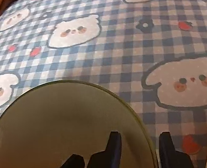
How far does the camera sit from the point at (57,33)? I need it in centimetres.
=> about 34.0 centimetres
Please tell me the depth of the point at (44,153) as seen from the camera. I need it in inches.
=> about 5.3 inches
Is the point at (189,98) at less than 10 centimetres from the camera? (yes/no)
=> no
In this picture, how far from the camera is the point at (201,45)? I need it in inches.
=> about 9.3 inches
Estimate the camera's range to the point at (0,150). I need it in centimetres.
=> about 12.2 centimetres
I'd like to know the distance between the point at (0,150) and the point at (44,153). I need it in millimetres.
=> about 36 millimetres
